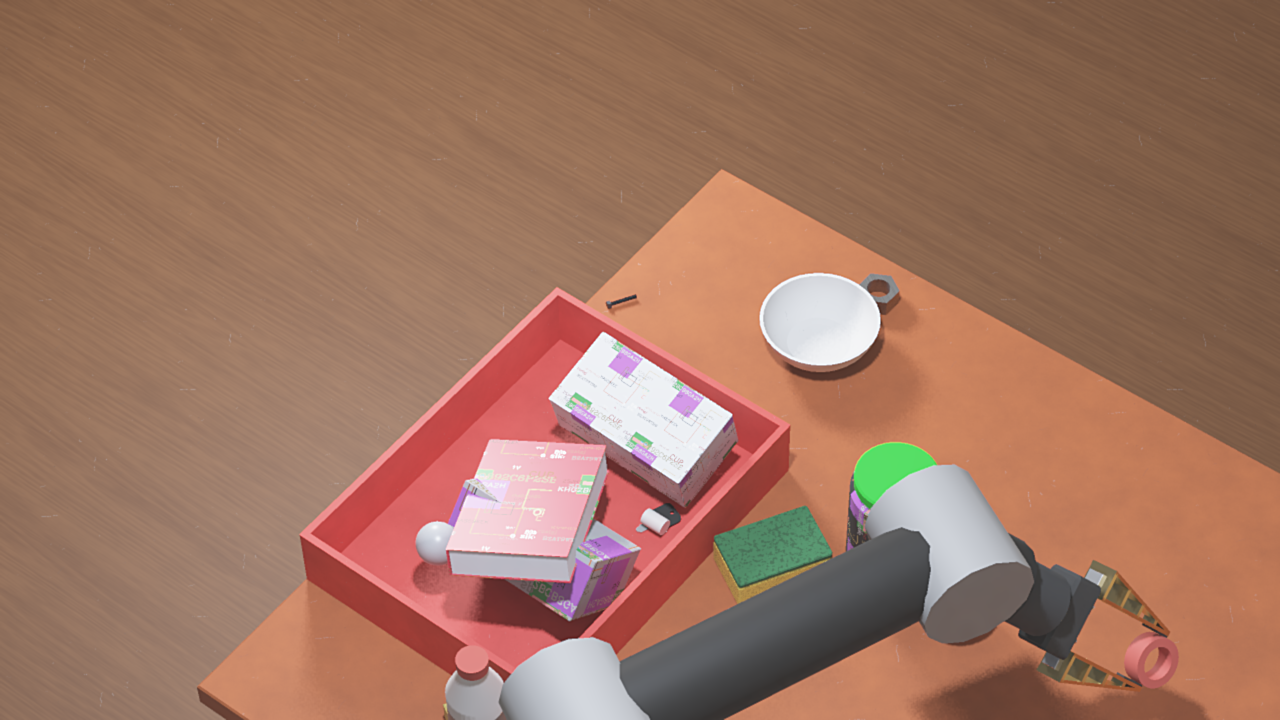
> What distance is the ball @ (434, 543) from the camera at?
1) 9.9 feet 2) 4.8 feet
1)
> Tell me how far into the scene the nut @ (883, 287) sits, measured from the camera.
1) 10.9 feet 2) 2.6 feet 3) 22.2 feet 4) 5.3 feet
1)
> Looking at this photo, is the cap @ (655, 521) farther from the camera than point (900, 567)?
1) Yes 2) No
1)
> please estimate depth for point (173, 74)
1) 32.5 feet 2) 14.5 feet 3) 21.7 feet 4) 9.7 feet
2)
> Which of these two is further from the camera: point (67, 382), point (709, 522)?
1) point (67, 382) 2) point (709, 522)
1)
